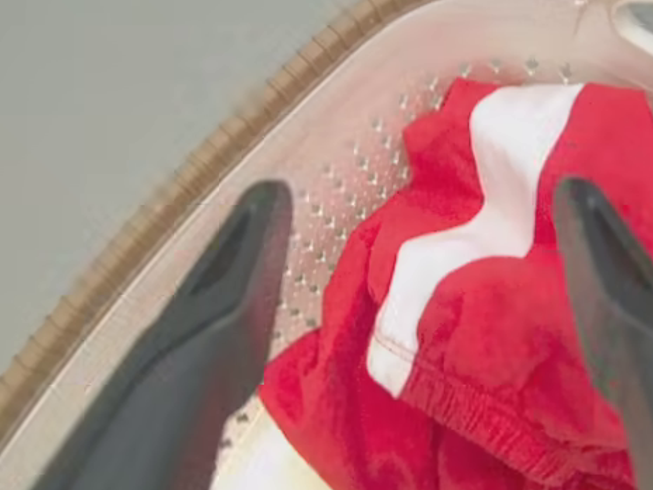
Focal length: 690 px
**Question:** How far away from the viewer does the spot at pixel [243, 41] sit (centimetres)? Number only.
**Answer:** 38.7

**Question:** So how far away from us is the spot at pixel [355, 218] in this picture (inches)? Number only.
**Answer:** 11.1

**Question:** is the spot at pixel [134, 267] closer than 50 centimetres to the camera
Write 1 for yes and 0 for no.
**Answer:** 1

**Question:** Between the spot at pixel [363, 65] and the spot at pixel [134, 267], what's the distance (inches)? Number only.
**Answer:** 4.0

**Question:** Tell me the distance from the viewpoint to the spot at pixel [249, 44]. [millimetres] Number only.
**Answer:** 385

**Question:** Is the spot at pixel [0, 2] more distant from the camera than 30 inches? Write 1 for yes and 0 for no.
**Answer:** 0

